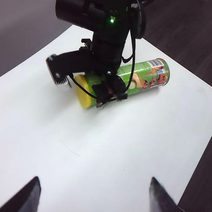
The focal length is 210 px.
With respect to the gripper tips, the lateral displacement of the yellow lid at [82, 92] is 2.3 inches to the left.
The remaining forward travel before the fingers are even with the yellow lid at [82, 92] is 12.2 inches.
